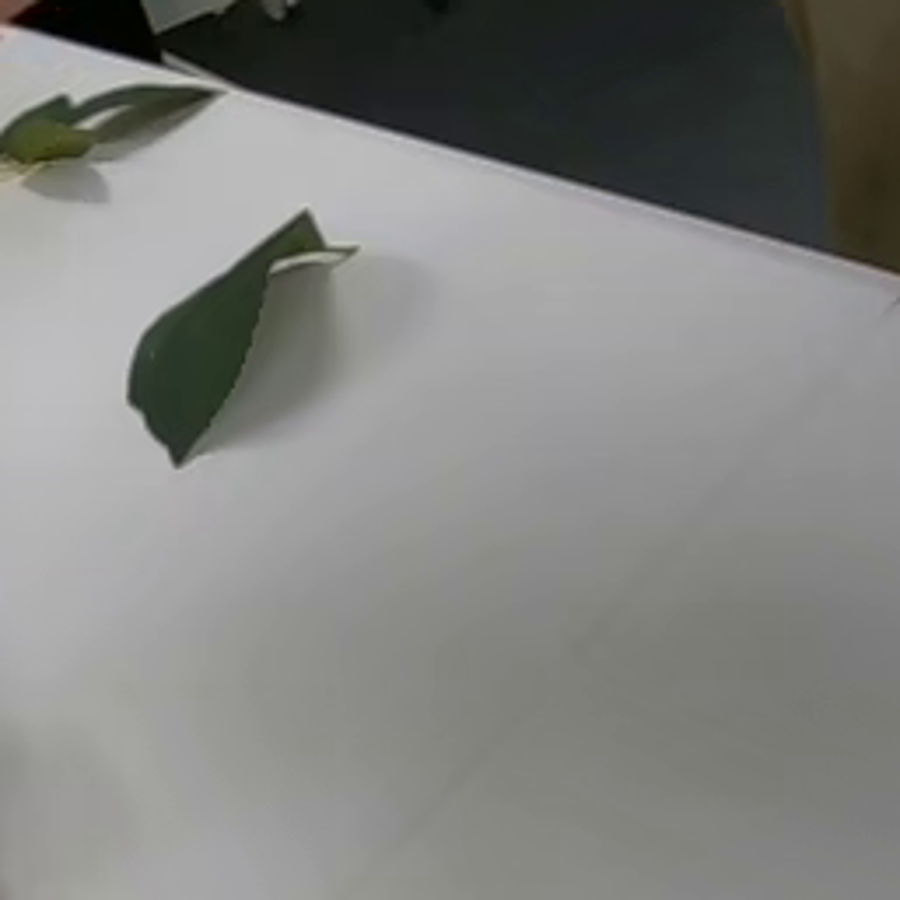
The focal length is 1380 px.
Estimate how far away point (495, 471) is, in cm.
41.3
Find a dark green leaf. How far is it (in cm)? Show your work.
Location: (183, 372)
Endpoints: (145, 421), (309, 215)
Apparent size = √((309 − 145)² + (421 − 215)²) = 263 px
Actual size ≈ 9.1 cm
Depth = focal length × actual size ÷ apparent size = 1380 × 9.1 ÷ 263 = 47.7 cm
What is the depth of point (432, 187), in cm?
52.9
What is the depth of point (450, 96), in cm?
201.8
